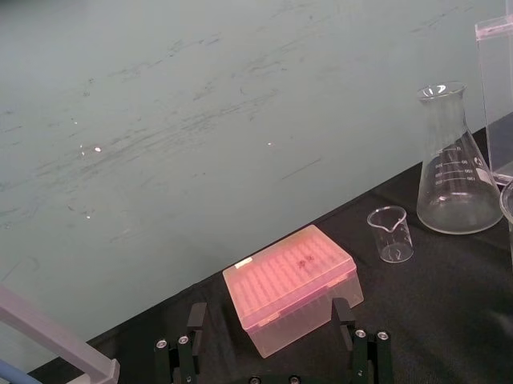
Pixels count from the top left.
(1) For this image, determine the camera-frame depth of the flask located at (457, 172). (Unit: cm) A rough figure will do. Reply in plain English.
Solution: 31 cm or so.
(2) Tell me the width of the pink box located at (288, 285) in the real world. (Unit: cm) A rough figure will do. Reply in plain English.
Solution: Probably around 11 cm.
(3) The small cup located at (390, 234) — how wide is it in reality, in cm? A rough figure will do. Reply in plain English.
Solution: I'd put it at 3 cm.
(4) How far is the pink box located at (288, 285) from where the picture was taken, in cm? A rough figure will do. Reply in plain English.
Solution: 29 cm from the camera.
